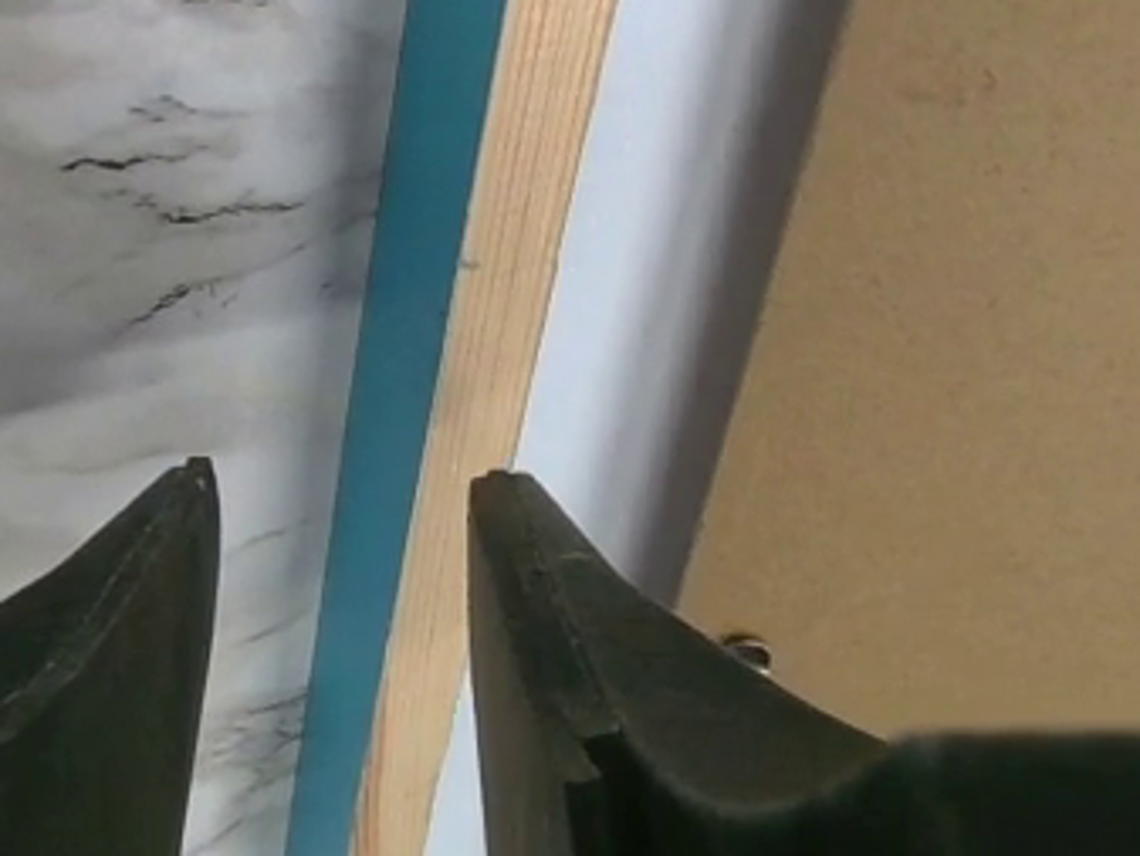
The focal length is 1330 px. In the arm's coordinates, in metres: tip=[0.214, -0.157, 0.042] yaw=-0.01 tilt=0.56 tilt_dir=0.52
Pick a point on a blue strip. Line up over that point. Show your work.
Blue strip: pixel (350, 641)
Spot straight below the gripper: (246, 364)
Offset right in the picture: about 0.008 m
Offset up in the picture: about -0.048 m
Picture right, in the arm's axes = (cos(yaw), sin(yaw)) = (cos(-0.01), sin(-0.01)) = (1.000, -0.010)
Picture up, in the arm's axes = (-sin(yaw), cos(yaw)) = (0.010, 1.000)
Move = offset right * picture right + offset up * picture up = 0.008 * (1.000, -0.010) + (-0.048) * (0.010, 1.000) = (0.008, -0.048) m
Target = tip + move = (0.214, -0.157) + (0.008, -0.048) = (0.222, -0.205) m
Length of the move = sqrt(0.008^2 + (-0.048)^2) = 0.049 m
Lined up before moving (within 0.02 m)? 0.049 >= 0.02, so no
